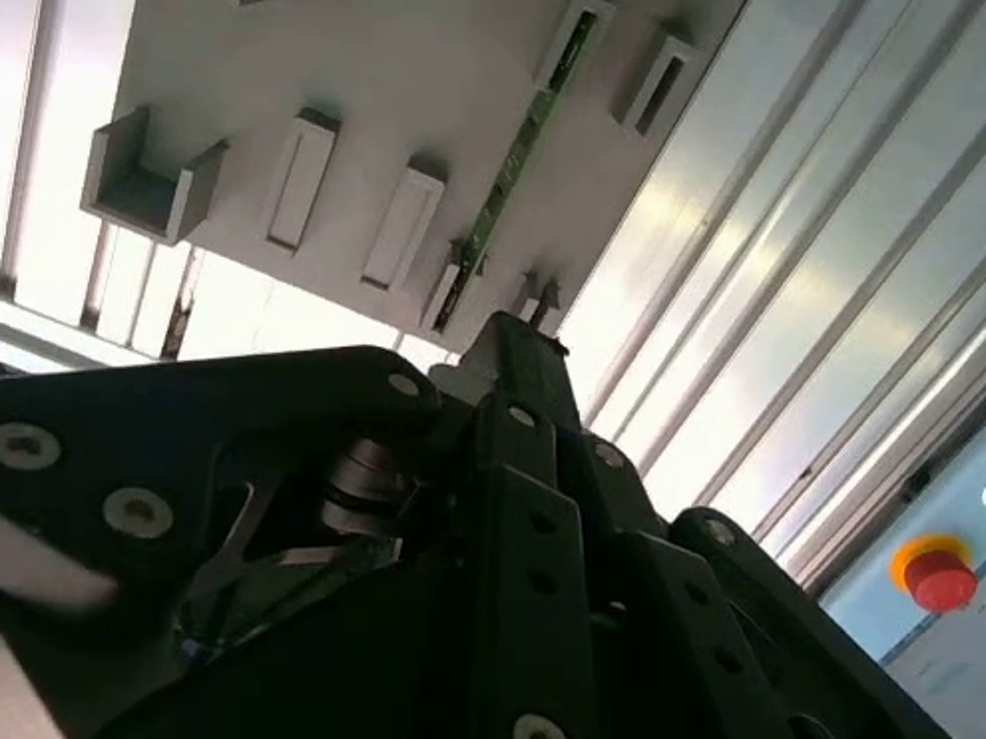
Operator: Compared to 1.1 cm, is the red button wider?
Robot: yes
